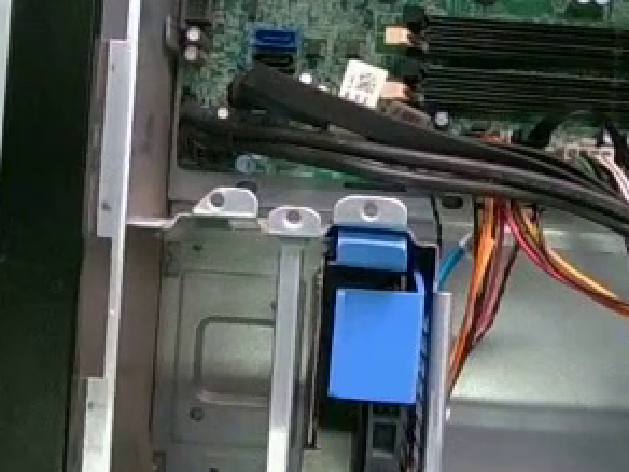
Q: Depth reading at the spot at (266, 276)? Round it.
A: Depth: 36 cm.
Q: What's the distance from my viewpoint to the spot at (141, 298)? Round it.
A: It's roughly 32 cm from the lens.
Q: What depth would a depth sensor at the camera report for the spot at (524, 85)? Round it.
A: I'd estimate 33 cm.
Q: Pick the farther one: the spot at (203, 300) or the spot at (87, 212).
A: My answer is the spot at (203, 300).
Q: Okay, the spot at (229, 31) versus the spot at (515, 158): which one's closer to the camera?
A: Looks like the spot at (515, 158).
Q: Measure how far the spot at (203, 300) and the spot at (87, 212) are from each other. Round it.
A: Somewhere around 17 cm.
